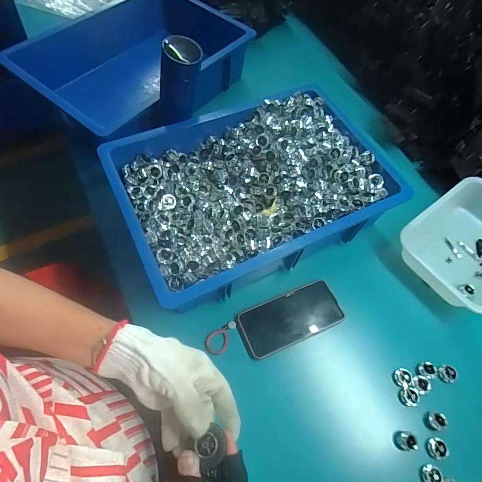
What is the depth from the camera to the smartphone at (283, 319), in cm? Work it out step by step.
Edge pixels: (242, 340), (335, 298)
Actual size across the view ≈ 16.7 cm
Size in the image = √((335 − 242)² + (340 − 298)²) = 102 px
Focal length ≈ 330 px
Depth = focal length × actual size / size in the image = 330 × 16.7 / 102 = 54.0 cm
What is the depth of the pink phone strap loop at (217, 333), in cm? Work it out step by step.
Edge pixels: (230, 320), (215, 355)
Actual size across the view ≈ 6.0 cm
Size in the image = √((230 − 215)² + (355 − 320)²) = 38 px
Depth = focal length × actual size / size in the image = 330 × 6.0 / 38 = 52.1 cm
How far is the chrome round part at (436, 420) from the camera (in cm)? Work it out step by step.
Edge pixels: (428, 422), (448, 422)
Actual size across the view ≈ 2.9 cm
Size in the image = 448 − 428 = 20 px
Depth = focal length × actual size / size in the image = 330 × 2.9 / 20 = 47.9 cm
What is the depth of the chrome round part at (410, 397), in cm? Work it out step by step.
Edge pixels: (398, 396), (419, 396)
Actual size across the view ≈ 3.3 cm
Size in the image = 419 − 398 = 21 px
Depth = focal length × actual size / size in the image = 330 × 3.3 / 21 = 51.9 cm
